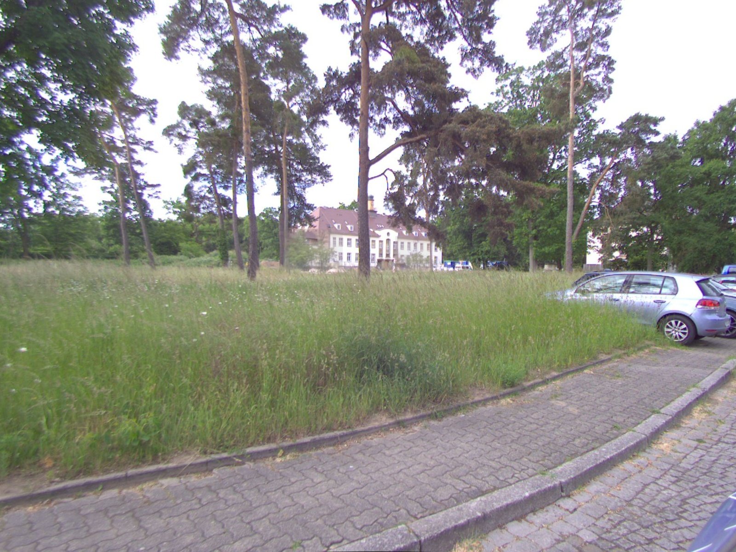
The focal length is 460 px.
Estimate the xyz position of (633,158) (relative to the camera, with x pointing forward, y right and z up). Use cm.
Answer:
(5236, 3081, 1310)

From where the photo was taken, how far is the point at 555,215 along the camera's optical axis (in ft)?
193

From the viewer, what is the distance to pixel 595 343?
6969mm

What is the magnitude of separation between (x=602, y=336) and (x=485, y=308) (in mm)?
2243

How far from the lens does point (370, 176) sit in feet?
53.7

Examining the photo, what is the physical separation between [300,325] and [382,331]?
1.09 metres

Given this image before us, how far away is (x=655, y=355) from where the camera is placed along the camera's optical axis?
23.8 ft

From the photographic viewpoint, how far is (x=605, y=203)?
55.3 meters

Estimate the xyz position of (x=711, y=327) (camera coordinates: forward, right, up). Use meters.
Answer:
(8.89, 6.78, -0.98)

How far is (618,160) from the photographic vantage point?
53.2 metres

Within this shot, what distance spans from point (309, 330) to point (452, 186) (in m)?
12.4

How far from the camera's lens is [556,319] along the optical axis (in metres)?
7.12

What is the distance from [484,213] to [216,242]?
42.2 meters

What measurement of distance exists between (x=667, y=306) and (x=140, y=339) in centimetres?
970

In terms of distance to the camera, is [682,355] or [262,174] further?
[262,174]

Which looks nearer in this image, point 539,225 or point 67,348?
point 67,348

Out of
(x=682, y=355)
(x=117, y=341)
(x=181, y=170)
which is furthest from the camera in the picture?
(x=181, y=170)

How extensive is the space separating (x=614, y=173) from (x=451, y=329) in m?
57.2

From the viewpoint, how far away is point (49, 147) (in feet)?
48.1

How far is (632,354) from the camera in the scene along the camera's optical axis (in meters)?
7.30

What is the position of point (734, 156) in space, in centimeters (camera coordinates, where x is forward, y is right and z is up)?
(6845, 5599, 1759)

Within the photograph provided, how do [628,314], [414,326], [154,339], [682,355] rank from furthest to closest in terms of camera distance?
[628,314] → [682,355] → [414,326] → [154,339]

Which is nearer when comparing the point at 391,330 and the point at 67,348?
the point at 67,348
